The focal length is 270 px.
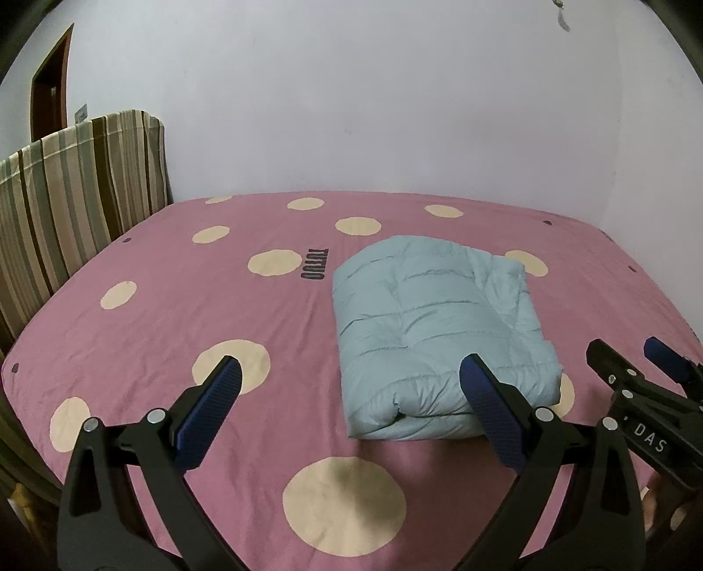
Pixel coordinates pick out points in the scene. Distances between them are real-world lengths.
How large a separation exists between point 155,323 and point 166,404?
0.548ft

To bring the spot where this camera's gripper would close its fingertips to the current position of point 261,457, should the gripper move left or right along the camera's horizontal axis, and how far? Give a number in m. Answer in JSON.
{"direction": "left", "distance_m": 0.086}

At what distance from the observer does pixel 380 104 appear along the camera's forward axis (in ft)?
2.366

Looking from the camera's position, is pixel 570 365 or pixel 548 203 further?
pixel 548 203

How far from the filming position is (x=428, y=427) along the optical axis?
202mm

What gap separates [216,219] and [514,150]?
100.2cm

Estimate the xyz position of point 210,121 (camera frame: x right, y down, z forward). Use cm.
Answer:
(-54.7, -64.0, 78.7)

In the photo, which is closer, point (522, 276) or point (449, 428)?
point (449, 428)

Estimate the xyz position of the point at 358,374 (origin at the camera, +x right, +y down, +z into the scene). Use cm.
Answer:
(0.5, 7.6, 23.2)

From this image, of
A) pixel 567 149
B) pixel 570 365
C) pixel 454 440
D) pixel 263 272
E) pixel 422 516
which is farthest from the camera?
pixel 567 149

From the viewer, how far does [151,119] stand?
71.8 cm

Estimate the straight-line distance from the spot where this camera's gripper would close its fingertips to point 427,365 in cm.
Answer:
11.0

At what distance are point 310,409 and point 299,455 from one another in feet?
0.179

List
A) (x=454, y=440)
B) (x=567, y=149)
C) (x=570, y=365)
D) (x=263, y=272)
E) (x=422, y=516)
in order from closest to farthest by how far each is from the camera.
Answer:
(x=422, y=516), (x=454, y=440), (x=570, y=365), (x=263, y=272), (x=567, y=149)

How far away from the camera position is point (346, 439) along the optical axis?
23.1 centimetres

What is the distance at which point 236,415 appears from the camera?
0.803ft

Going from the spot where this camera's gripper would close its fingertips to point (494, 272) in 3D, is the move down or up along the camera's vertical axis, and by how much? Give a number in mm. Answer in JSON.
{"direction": "up", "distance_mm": 55}

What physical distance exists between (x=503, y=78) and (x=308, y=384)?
3.362ft

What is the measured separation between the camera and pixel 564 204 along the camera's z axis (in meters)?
0.789

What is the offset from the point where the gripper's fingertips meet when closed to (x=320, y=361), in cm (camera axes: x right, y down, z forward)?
(-3.9, 5.5, 19.0)

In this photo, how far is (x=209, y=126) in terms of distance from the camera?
797 mm

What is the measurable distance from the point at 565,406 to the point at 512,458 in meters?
0.280

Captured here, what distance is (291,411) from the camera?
25.6 centimetres

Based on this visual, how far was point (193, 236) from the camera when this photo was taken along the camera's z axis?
621 millimetres

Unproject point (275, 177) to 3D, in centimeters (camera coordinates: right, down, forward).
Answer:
(-28.2, -40.1, 89.6)

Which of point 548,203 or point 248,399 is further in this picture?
point 548,203

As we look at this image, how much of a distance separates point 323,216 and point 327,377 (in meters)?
0.486
